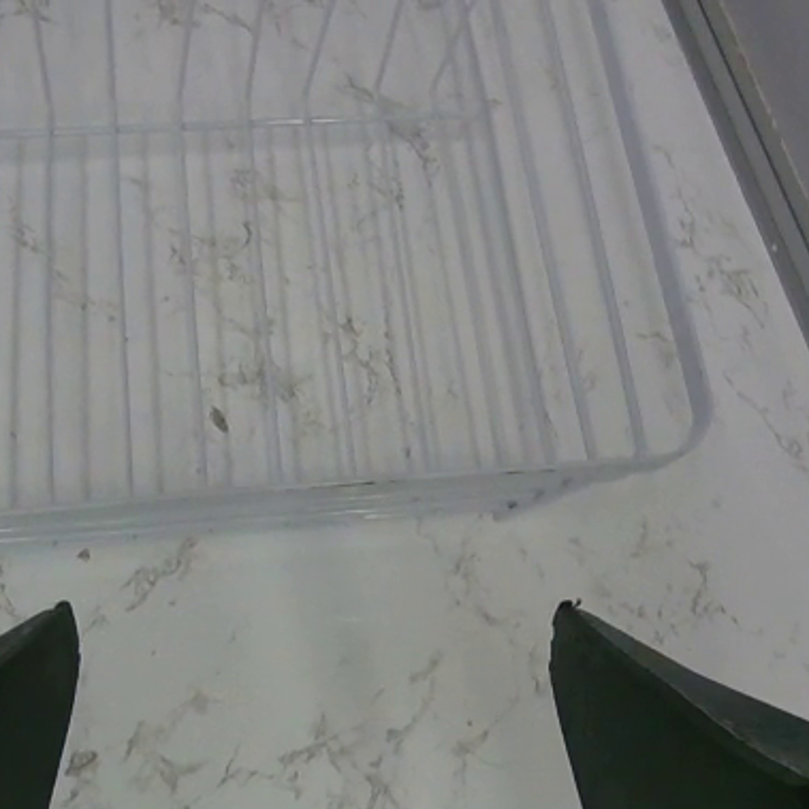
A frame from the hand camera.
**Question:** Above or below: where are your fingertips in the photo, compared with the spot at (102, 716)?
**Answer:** In the photo, the fingertips are above the spot at (102, 716).

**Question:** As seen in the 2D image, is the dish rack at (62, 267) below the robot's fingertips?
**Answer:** No.

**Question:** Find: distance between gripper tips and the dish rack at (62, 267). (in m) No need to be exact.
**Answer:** Something like 0.29 m.

